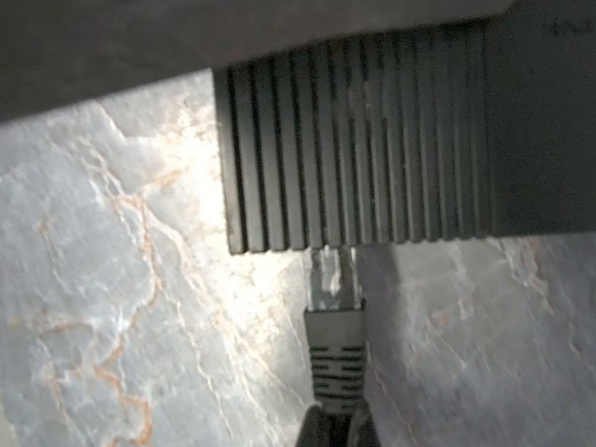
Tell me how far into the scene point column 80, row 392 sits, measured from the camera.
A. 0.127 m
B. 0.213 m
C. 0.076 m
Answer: A. 0.127 m
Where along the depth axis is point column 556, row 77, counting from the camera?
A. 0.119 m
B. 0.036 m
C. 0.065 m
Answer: C. 0.065 m
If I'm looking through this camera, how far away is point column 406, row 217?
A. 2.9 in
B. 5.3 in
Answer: A. 2.9 in
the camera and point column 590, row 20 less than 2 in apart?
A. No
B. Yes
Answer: A. No
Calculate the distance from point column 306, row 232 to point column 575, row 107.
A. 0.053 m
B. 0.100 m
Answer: A. 0.053 m
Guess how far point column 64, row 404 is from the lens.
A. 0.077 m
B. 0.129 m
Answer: B. 0.129 m
